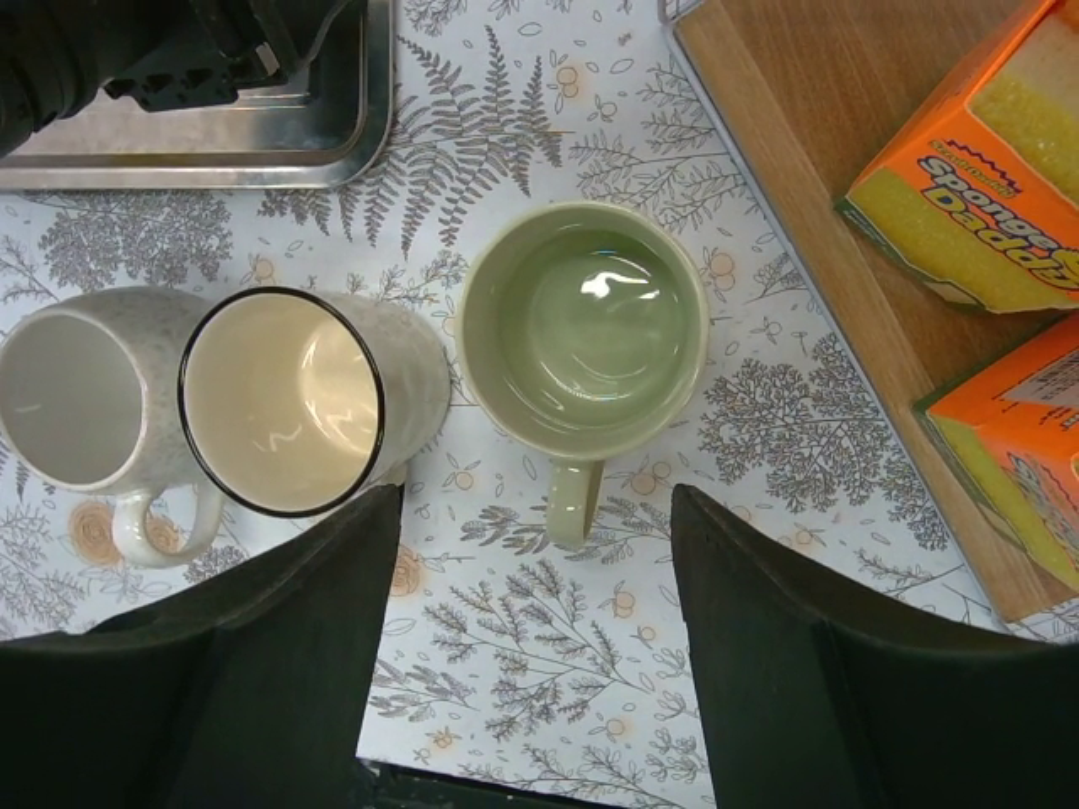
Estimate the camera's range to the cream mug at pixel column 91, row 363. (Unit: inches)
11 in.
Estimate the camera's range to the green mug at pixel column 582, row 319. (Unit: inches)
12 in.
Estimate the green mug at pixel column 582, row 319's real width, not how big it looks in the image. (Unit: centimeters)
Somewhere near 8 cm.
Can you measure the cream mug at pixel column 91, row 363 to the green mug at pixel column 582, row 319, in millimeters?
Close to 215 mm.
